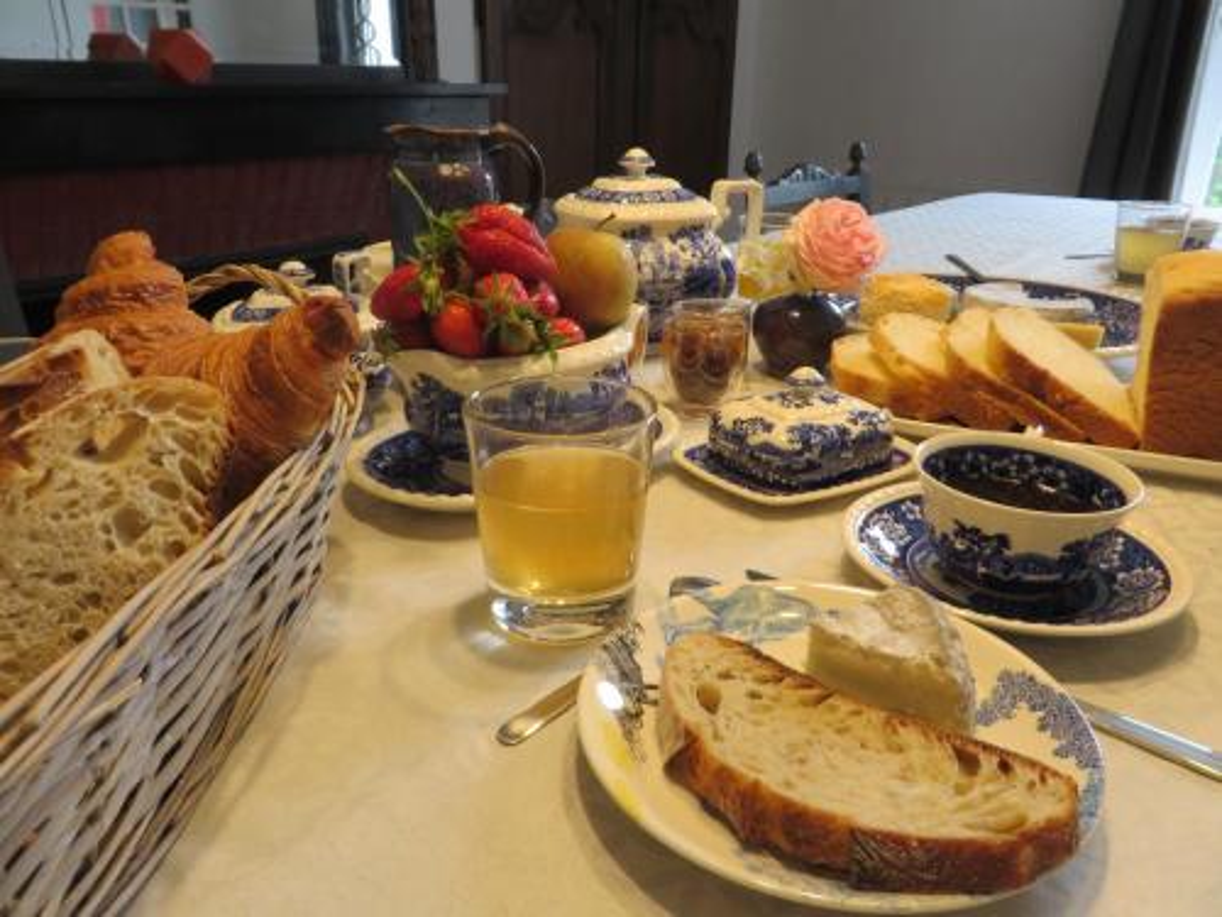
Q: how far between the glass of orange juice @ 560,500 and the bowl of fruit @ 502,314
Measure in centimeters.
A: 11.7 cm
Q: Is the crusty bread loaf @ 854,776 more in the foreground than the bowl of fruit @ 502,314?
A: yes
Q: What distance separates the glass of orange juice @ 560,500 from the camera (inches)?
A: 21.9 in
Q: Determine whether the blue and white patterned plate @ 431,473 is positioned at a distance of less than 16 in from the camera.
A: no
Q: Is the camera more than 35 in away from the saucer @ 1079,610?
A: no
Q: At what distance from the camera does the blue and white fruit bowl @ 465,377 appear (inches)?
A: 25.4 in
